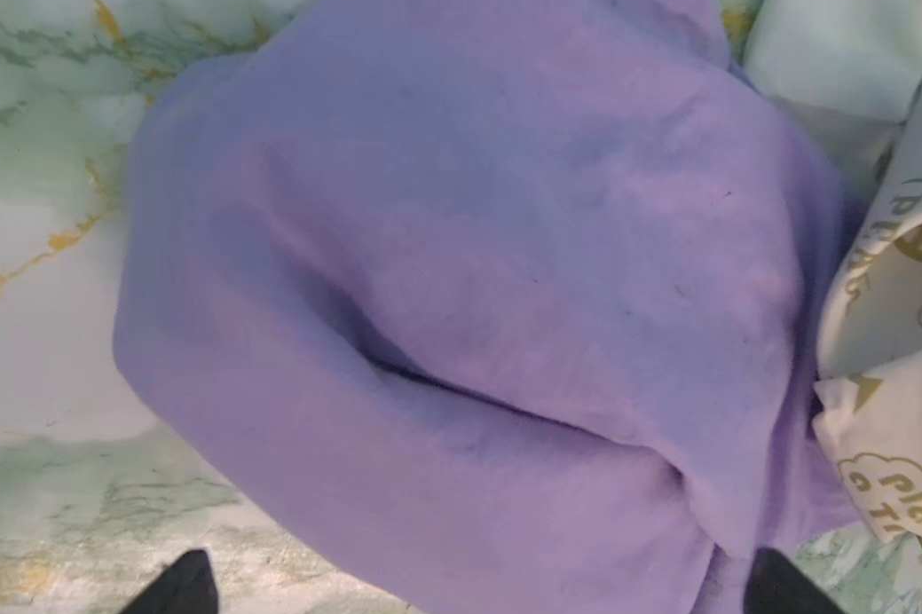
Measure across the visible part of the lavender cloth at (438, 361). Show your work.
True span ≈ 20.2 cm
Endpoints: (241, 487), (800, 132)
Span in pixels = √((800 − 241)² + (487 − 132)²) = 662 px
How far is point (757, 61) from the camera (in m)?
0.25
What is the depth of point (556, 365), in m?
0.14
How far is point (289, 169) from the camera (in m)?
0.12
